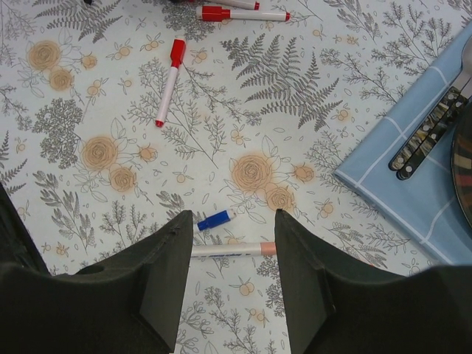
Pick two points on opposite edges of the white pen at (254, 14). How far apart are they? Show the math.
True span ≈ 11.2 cm
Edges: (196, 14), (289, 14)
Span in pixels = 289 − 196 = 93 px
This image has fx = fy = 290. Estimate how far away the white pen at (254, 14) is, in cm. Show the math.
Distance = focal length × true span ÷ span in pixels = 290 × 11.2 ÷ 93 = 34.9 cm
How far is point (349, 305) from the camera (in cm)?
5.2
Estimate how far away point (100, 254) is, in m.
0.30
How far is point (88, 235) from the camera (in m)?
0.30
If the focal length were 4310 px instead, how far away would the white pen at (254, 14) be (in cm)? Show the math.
Distance = focal length × true span ÷ span in pixels = 4310 × 11.2 ÷ 93 = 519.1 cm
